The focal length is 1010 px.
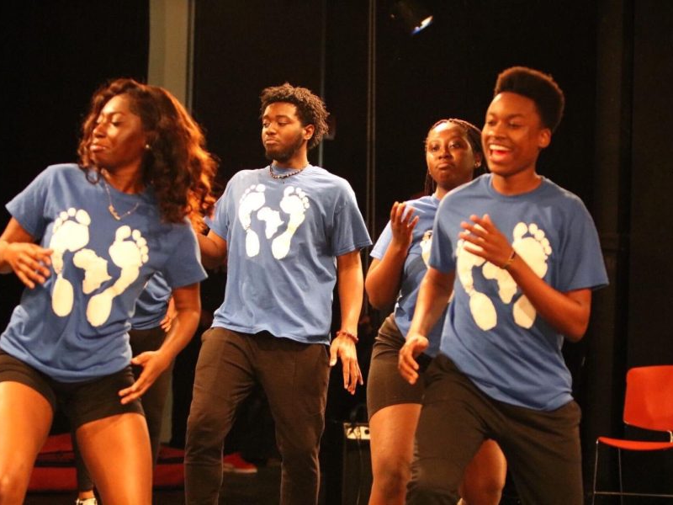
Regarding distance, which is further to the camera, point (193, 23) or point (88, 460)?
point (193, 23)

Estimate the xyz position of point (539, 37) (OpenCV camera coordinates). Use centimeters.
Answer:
(135, -143, 672)

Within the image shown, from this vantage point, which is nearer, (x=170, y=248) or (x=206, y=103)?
(x=170, y=248)

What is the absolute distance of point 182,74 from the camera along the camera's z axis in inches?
276

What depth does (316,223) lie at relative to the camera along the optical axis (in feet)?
14.1

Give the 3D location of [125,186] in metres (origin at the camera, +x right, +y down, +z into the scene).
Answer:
(-0.70, -0.22, 3.31)

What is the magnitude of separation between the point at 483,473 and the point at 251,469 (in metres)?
2.93

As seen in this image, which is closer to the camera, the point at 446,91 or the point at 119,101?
the point at 119,101

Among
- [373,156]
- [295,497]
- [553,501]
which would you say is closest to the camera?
[553,501]

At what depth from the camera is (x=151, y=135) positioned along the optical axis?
11.1 ft

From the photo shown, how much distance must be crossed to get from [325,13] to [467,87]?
1067 millimetres

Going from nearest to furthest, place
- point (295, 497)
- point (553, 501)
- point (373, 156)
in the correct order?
1. point (553, 501)
2. point (295, 497)
3. point (373, 156)

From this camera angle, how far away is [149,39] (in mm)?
7066

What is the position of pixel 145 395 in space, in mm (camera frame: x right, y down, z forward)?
(-851, 634, 4461)

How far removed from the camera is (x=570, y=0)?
667 cm

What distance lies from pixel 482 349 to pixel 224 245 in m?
1.75

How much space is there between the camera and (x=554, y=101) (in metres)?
3.32

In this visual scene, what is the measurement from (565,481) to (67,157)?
480 centimetres

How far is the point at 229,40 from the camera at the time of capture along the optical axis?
6755 millimetres

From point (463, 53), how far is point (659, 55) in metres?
1.28

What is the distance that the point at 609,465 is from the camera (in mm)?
6383

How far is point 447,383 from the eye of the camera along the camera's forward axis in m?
3.14

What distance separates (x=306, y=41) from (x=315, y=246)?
2690 millimetres
